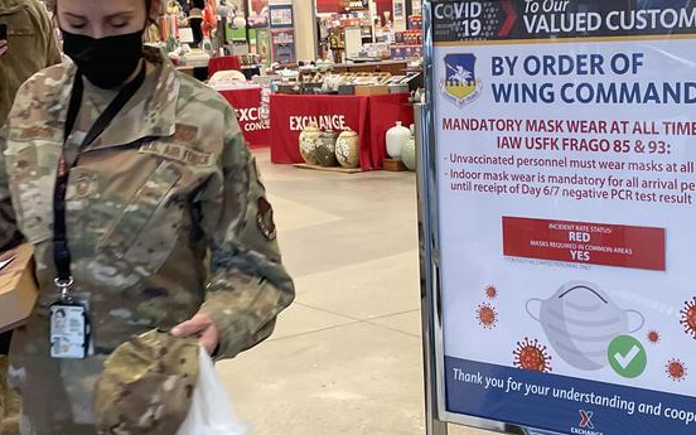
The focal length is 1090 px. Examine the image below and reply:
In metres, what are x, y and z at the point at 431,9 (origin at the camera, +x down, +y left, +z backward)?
(-0.35, -0.14, -1.86)

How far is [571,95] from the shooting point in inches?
68.8

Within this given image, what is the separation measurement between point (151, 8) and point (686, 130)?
2.71 feet

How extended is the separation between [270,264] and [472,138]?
45 centimetres

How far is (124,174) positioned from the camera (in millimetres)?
1560

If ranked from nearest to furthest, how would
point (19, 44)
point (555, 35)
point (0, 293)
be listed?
point (0, 293) → point (555, 35) → point (19, 44)

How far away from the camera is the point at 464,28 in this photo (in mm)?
1832

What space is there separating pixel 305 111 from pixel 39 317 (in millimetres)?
8631

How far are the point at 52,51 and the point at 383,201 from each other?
470 cm

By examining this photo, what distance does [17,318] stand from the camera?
151 cm

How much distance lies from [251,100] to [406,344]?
25.0 feet

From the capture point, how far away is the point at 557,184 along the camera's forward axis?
1.78 m

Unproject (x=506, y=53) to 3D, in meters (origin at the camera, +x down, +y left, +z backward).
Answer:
(-0.27, -0.26, -1.80)

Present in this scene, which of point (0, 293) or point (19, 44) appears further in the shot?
point (19, 44)

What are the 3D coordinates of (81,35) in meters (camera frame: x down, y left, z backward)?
(-0.26, 0.38, -1.56)

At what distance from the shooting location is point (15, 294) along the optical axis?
4.91 ft

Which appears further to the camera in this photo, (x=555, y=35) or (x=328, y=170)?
(x=328, y=170)

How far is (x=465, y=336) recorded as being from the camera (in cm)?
191

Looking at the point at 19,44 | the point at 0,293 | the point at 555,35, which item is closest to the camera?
the point at 0,293

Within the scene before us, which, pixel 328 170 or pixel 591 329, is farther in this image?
pixel 328 170

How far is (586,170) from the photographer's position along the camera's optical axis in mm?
1751

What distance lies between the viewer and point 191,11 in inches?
534

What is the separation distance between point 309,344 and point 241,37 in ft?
41.1
